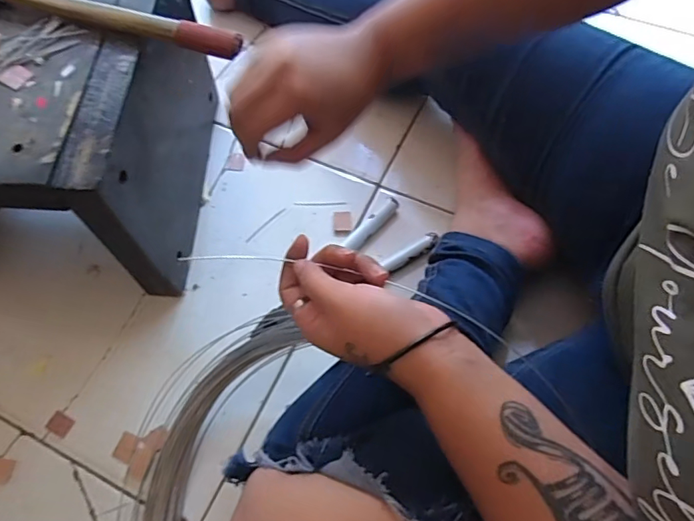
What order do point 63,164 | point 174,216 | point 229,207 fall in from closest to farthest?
point 63,164, point 174,216, point 229,207

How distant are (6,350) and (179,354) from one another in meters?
0.18

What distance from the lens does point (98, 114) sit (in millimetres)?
364

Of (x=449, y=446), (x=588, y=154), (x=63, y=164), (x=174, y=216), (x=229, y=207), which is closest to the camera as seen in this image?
(x=449, y=446)

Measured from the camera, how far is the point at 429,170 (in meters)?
0.60

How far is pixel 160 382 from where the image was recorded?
0.48 m

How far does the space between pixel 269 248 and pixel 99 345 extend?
0.668ft

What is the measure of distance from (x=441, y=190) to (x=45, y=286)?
456 mm

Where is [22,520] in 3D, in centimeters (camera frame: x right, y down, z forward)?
(-29.2, 23.4, 43.1)

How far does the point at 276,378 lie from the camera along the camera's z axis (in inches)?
19.36

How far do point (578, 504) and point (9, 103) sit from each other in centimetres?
46.2

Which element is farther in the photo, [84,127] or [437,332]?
[84,127]

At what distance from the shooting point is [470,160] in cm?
55.6

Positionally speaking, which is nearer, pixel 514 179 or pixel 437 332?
pixel 437 332

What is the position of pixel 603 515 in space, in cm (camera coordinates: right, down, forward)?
(12.8, 12.7, 25.1)

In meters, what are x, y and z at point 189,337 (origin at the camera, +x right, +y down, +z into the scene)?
(-0.164, 0.080, 0.502)

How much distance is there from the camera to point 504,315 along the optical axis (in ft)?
1.45

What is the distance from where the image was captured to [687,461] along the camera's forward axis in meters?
0.20

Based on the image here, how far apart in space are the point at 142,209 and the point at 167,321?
14.4cm

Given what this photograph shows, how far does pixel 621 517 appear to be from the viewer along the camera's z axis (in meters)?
0.25

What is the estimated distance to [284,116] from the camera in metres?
0.32

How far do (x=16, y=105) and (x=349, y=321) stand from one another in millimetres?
310

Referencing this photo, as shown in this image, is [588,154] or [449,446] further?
[588,154]
